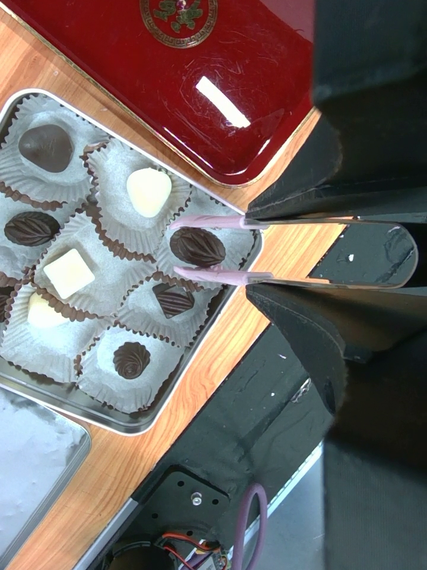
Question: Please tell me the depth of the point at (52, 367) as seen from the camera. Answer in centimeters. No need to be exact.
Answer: 30

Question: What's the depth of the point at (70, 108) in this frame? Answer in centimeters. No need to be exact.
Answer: 23

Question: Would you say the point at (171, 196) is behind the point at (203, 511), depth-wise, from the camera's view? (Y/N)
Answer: N.

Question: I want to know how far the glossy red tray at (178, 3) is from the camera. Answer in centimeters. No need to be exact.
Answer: 25

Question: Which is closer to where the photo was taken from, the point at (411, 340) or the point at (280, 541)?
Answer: point at (411, 340)

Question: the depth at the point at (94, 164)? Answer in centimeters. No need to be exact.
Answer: 25

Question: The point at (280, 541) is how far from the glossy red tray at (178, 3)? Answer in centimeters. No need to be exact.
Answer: 49

